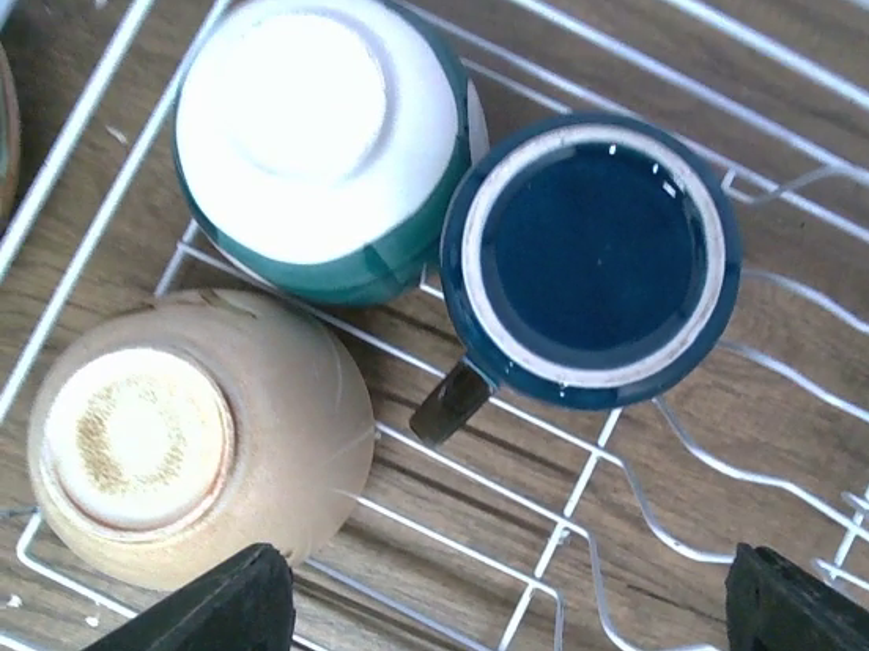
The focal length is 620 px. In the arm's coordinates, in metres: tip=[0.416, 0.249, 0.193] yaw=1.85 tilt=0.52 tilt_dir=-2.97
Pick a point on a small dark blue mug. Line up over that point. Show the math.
Small dark blue mug: pixel (592, 242)
Where the gripper would land: (484, 474)
Error right in the image ≈ 0.025 m
Error up in the image ≈ 0.071 m
Image right, in the arm's axes = (cos(yaw), sin(yaw)) = (cos(1.85), sin(1.85)) = (-0.276, 0.961)
Image up, in the arm's axes = (-sin(yaw), cos(yaw)) = (-0.961, -0.276)
Move = error right × image right + error up × image up = 0.025 × (-0.276, 0.961) + 0.071 × (-0.961, -0.276) = (-0.075, 0.004) m
Goal = tip + move = (0.416, 0.249) + (-0.075, 0.004) = (0.341, 0.253) m
Length of the move = √((-0.075)² + 0.004²) = 0.075 m
Already lined up (within 0.02 m)? 0.075 ≥ 0.02, so no
